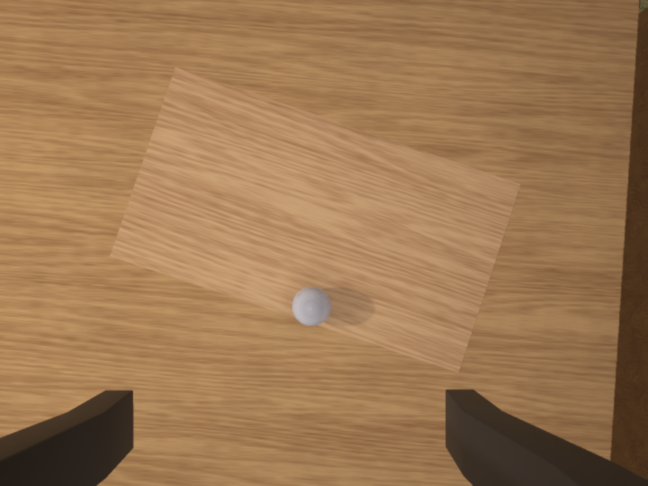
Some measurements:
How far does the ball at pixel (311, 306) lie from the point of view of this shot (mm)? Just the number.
432
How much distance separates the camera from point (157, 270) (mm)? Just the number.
471
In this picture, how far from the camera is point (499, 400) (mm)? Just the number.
474
